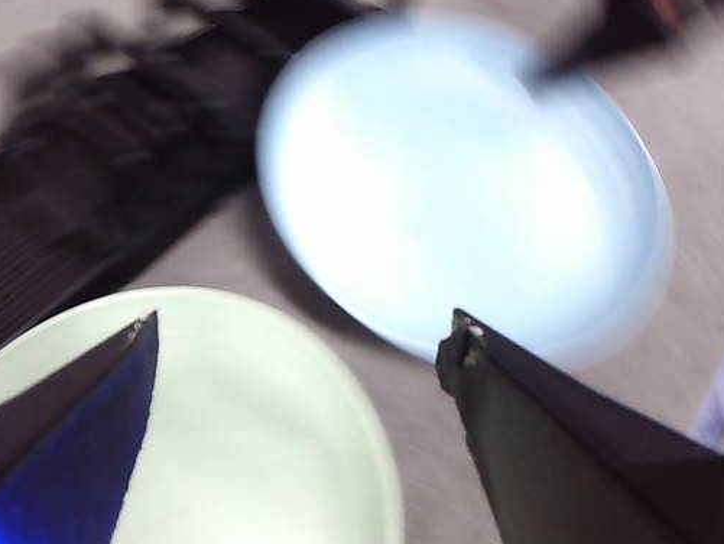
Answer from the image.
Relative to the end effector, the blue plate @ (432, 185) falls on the right.
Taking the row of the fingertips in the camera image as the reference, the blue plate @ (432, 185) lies above it.
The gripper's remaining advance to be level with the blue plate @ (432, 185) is 25.0 cm.
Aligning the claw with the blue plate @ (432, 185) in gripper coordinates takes 7.6 cm to the right and 5.6 cm down.
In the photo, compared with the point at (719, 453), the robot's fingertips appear higher.
